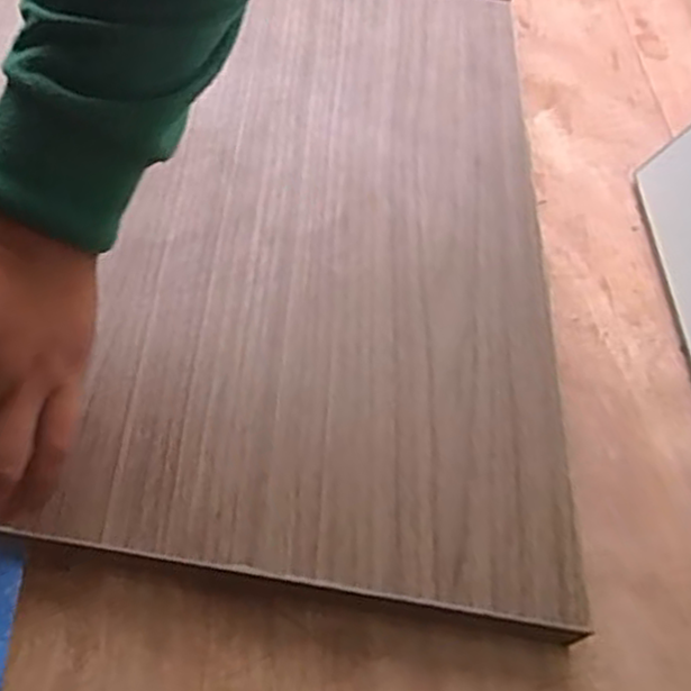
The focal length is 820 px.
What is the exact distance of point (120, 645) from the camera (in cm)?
35.6

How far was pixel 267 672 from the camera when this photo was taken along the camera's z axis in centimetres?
36.9

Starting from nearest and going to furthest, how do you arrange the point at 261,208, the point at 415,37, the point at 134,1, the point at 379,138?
the point at 134,1
the point at 261,208
the point at 379,138
the point at 415,37

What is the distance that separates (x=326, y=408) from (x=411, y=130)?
21.8cm

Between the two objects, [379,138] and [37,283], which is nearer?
[37,283]

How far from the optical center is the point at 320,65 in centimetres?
56.4

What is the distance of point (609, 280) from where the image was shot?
545 mm

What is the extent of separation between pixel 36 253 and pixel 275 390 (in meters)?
0.15

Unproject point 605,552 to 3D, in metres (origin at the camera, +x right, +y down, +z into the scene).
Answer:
(0.124, 0.101, 0.441)

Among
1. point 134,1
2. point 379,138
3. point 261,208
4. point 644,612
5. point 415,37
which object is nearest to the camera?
point 134,1

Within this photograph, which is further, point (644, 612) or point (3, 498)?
point (644, 612)

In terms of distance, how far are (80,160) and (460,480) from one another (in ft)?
0.78

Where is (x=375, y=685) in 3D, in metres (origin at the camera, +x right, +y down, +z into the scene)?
(0.011, 0.149, 0.378)

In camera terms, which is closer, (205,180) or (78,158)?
(78,158)

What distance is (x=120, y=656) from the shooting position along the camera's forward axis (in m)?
0.35

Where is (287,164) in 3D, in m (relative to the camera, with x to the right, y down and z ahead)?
(-0.038, -0.114, 0.508)

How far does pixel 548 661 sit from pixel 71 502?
0.756 feet

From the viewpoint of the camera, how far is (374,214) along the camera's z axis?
1.639ft

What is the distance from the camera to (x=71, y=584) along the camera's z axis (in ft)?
1.19

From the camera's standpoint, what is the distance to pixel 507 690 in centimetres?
39.3

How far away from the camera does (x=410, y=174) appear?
0.52m

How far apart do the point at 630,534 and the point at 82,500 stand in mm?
275

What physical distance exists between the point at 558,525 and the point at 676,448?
106 mm
